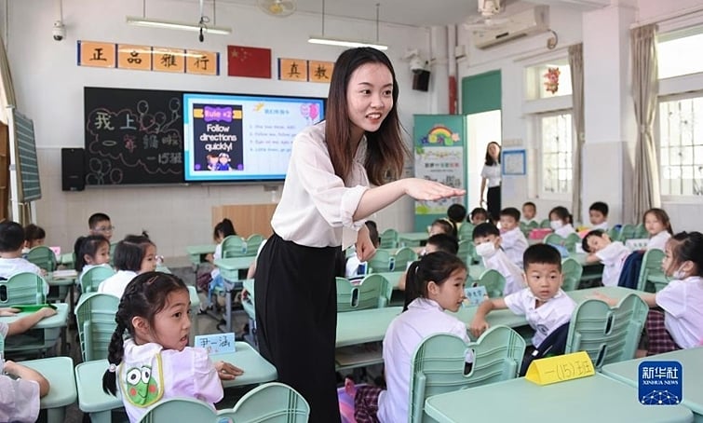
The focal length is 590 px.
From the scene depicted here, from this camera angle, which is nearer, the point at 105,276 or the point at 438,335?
the point at 438,335

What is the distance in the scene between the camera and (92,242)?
419 centimetres

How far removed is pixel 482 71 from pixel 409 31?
144 cm

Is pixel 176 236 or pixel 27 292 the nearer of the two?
pixel 27 292

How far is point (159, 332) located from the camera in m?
1.68

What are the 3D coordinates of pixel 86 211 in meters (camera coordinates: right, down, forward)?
(-3.51, 0.01, 7.84)

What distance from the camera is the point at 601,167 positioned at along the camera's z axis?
25.0 feet

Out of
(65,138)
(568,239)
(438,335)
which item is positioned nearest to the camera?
(438,335)

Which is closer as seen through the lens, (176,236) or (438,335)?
(438,335)

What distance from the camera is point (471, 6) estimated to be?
29.9 feet

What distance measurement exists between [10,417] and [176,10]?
7.66 m

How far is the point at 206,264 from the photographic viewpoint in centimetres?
680

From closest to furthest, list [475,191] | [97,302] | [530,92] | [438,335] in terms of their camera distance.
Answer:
[438,335], [97,302], [530,92], [475,191]

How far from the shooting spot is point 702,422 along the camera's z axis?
1495mm

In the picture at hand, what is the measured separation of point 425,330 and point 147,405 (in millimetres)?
1024

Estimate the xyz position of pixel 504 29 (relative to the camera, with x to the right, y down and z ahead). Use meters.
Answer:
(2.31, -2.75, 8.95)

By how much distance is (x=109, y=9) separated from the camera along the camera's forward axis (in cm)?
786

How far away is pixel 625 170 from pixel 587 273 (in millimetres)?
2960

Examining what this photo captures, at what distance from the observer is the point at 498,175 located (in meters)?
9.74

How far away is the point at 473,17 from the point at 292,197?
29.1 feet

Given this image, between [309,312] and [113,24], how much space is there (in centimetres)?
753

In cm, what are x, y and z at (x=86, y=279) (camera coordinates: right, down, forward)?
(-166, 42, 371)

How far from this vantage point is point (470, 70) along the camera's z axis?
10086 mm
